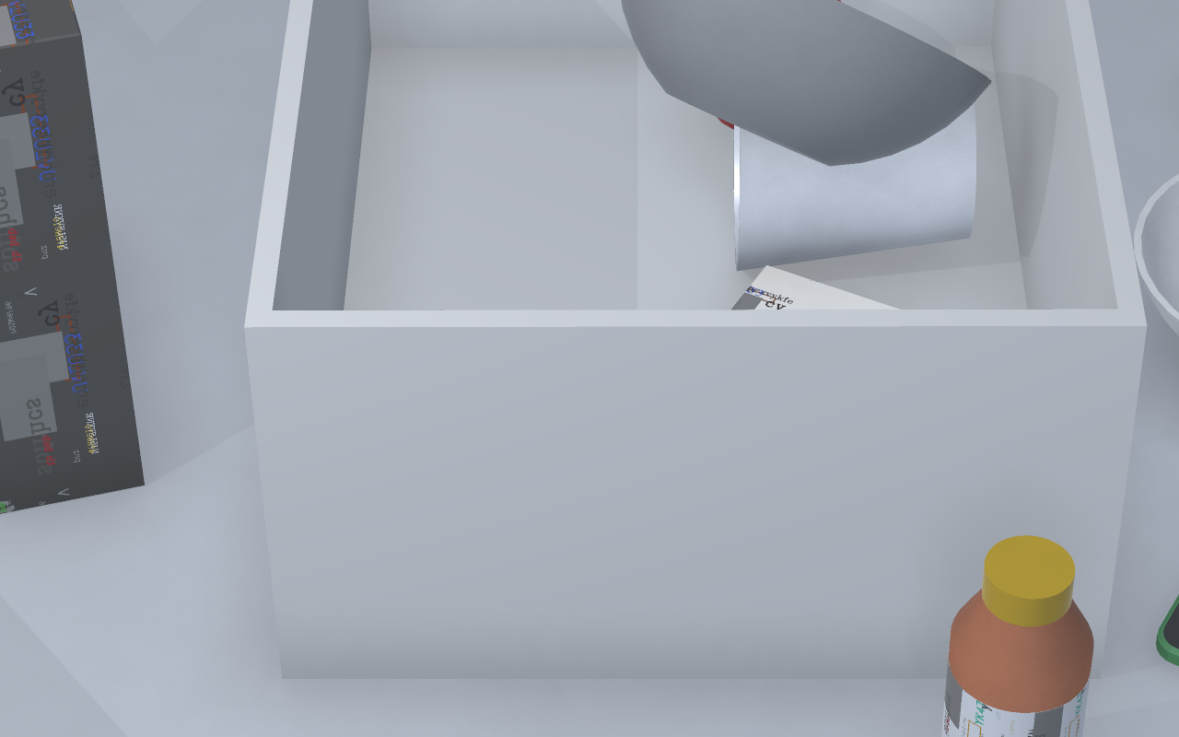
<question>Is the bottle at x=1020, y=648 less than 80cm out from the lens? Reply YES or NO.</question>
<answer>NO</answer>
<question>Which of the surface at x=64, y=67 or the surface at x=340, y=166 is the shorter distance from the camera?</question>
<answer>surface at x=64, y=67</answer>
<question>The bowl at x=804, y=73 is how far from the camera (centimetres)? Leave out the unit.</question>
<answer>118.9</answer>
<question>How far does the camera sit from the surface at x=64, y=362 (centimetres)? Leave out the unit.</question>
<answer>122.4</answer>
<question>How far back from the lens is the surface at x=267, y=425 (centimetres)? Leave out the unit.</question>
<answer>111.4</answer>
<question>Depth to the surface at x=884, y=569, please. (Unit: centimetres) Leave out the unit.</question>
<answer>115.6</answer>
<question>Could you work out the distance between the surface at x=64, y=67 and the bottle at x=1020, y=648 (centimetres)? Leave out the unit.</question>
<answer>38.7</answer>
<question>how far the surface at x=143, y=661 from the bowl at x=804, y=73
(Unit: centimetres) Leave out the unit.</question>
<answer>32.6</answer>
